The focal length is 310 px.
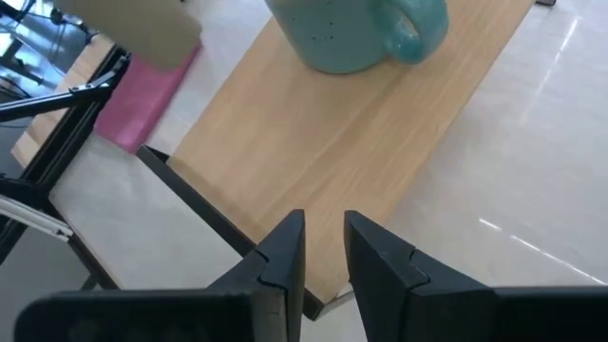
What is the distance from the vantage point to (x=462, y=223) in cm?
32.7

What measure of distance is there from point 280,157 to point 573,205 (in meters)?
0.29

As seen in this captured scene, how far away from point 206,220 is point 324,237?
8.5cm

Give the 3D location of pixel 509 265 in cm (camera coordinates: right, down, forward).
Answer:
(20.4, 9.3, 30.2)

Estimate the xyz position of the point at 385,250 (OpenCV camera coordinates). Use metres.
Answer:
(0.020, 0.019, 0.075)

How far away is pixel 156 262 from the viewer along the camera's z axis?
0.44 meters

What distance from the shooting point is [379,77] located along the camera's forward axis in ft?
0.79

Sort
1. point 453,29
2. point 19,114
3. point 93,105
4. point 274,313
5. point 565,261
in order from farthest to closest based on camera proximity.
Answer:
1. point 93,105
2. point 19,114
3. point 565,261
4. point 453,29
5. point 274,313

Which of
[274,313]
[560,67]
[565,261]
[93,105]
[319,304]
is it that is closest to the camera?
[274,313]

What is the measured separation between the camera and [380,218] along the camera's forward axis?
21.1 cm

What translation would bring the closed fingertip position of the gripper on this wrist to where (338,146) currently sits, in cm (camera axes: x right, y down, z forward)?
(1.7, -3.7, 12.6)

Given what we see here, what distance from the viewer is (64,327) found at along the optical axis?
0.113 ft

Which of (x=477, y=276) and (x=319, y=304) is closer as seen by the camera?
(x=319, y=304)

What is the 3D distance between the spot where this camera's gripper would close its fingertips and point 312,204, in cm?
12.1

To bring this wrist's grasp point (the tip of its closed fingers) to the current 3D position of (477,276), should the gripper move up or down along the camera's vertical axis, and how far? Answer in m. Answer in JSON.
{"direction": "down", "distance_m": 0.088}

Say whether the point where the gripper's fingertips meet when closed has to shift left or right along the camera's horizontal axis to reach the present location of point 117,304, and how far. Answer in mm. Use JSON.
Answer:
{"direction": "left", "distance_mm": 31}

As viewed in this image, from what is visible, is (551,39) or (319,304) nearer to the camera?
(319,304)

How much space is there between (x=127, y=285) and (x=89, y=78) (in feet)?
1.42

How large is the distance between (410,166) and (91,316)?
20.5 cm

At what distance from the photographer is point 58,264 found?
1.685 feet

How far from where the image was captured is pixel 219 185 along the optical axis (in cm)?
26.1

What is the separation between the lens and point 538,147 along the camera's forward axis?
322 mm

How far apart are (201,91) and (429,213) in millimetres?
387

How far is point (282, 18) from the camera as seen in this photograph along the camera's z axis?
209 mm

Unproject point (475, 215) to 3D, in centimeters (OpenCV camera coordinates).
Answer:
(18.2, 4.7, 32.5)

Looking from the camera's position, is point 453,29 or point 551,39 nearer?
point 453,29

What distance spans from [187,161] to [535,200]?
0.34 metres
